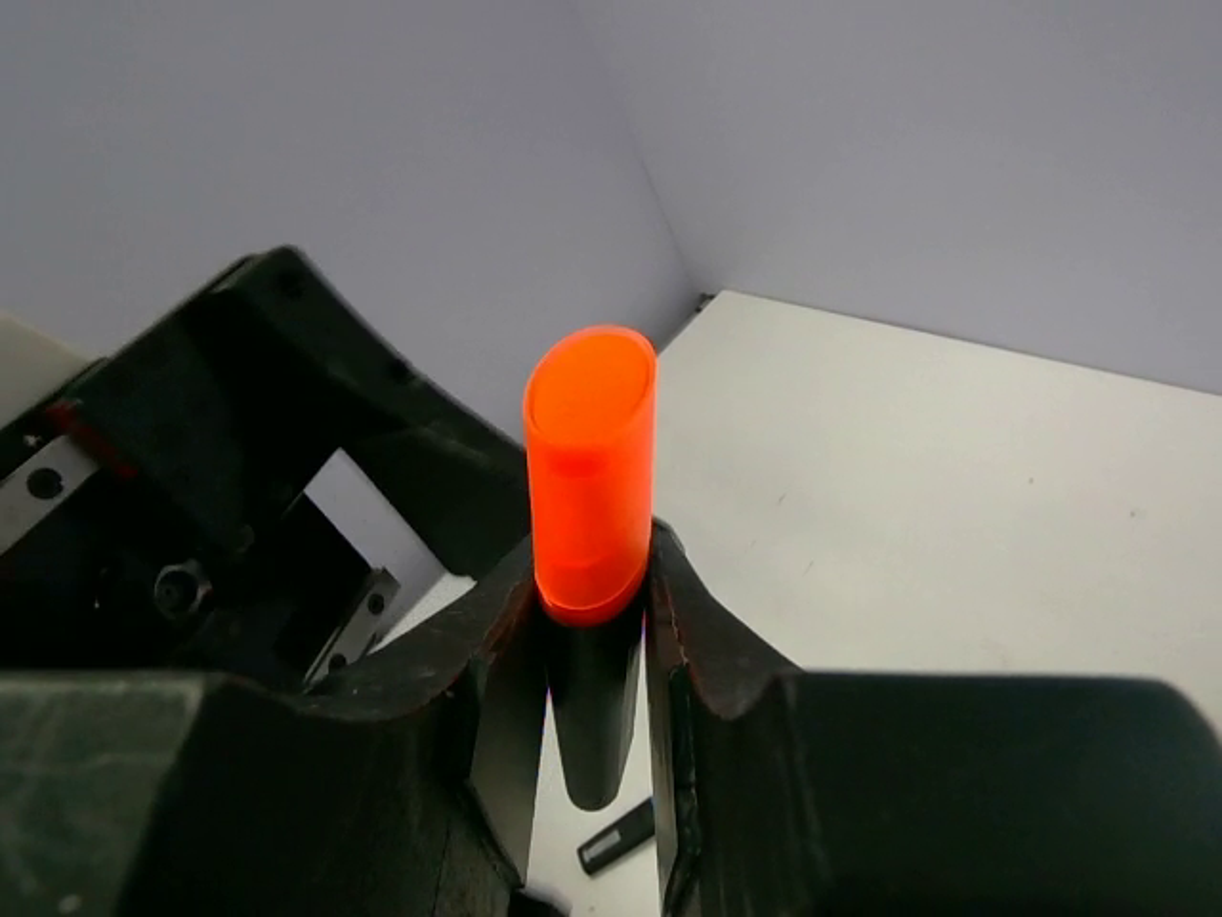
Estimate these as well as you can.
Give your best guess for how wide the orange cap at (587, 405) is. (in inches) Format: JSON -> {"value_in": 0.7}
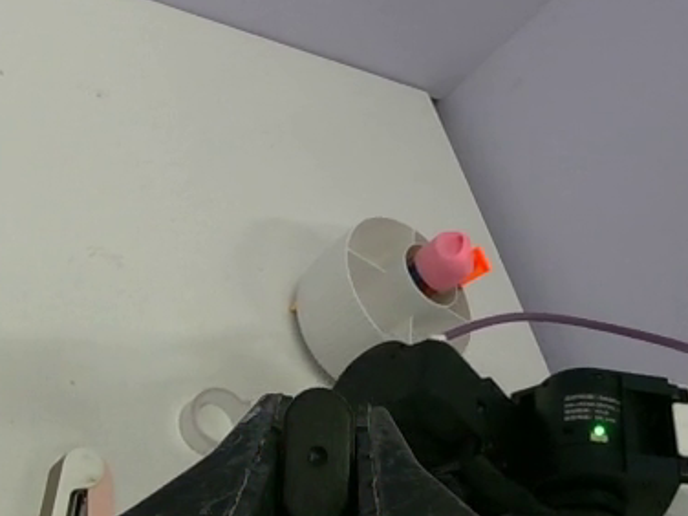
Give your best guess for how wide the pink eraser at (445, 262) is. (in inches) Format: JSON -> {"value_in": 1.9}
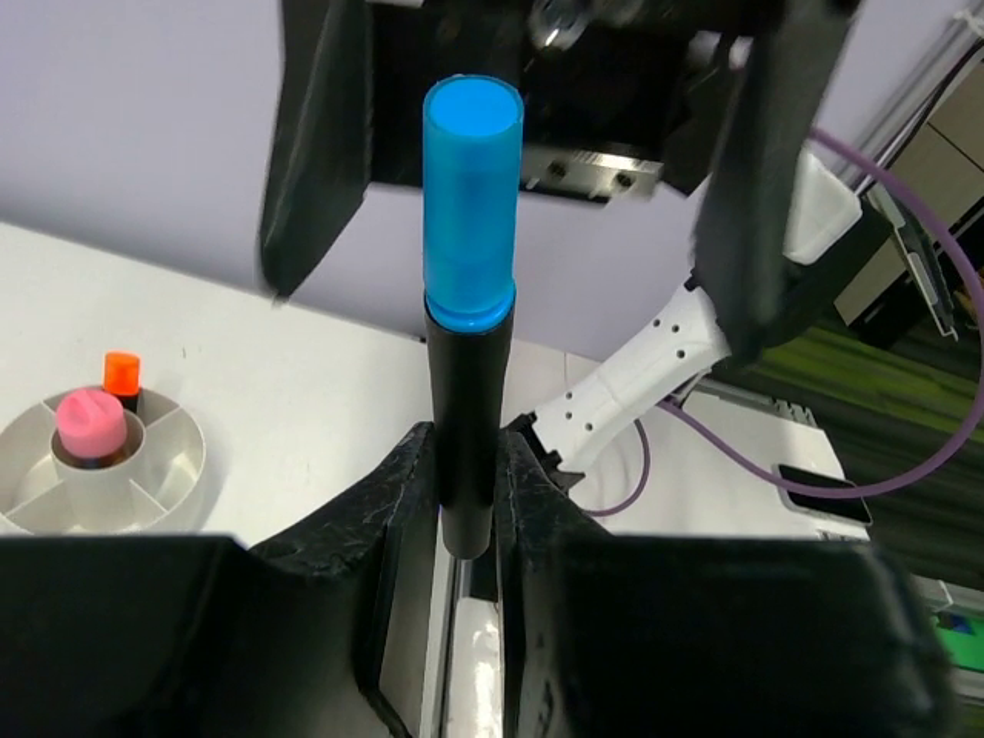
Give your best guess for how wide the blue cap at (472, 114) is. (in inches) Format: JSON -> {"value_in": 0.6}
